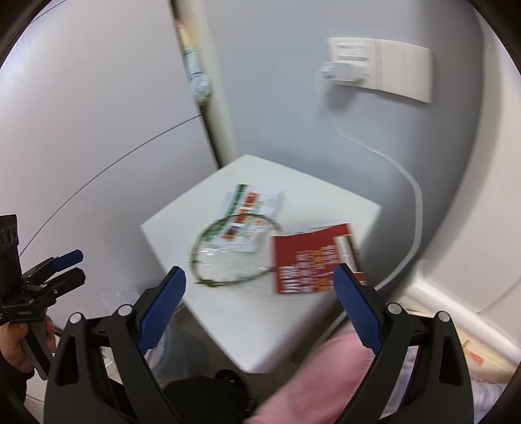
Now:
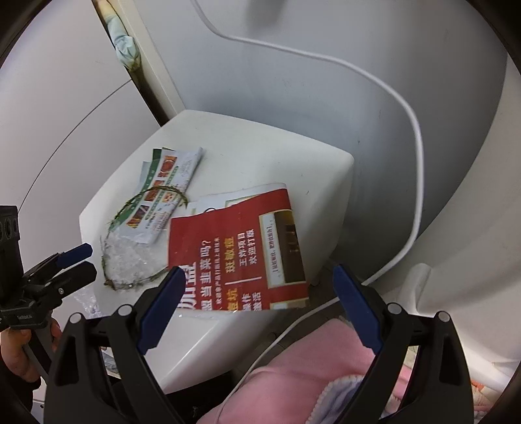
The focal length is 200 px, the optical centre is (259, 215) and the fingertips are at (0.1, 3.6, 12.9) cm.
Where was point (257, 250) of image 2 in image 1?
[337, 256]
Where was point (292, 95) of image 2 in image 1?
[343, 162]
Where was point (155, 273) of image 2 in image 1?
[257, 273]
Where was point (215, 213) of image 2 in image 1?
[305, 235]
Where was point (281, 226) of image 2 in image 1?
[349, 243]
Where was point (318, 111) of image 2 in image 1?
[360, 175]
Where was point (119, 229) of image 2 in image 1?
[215, 241]
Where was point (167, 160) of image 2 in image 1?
[249, 195]
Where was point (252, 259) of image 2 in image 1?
[334, 261]
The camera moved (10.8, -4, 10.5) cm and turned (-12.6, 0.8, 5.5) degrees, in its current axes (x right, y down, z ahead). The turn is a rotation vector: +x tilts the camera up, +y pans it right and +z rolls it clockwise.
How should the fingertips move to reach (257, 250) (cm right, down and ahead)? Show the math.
Same point in image 1: (337, 256)
Lens distortion: too large to triangulate
Depth by eye ≈ 15.9 cm
Right of the camera = (x − centre x) × depth / focal length = (257 − 259) × 15.9 / 200 = -0.2 cm
Down from the camera = (y − centre y) × depth / focal length = (250 − 215) × 15.9 / 200 = 2.8 cm
Offset = (right, down, depth) − fingertips = (-0.2, 2.8, 15.9) − (0.1, 3.6, 12.9) = (-0.3, -0.8, 3.0) cm
Between the fingers? no
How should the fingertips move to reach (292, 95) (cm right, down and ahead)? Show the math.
Same point in image 1: (343, 162)
Lens distortion: too large to triangulate
Depth by eye ≈ 23.8 cm
Right of the camera ≈ 4.5 cm
Down from the camera ≈ -16.5 cm
Offset = (right, down, depth) − fingertips = (4.5, -16.5, 23.8) − (0.1, 3.6, 12.9) = (4.4, -20.1, 10.9) cm
Between the fingers? no
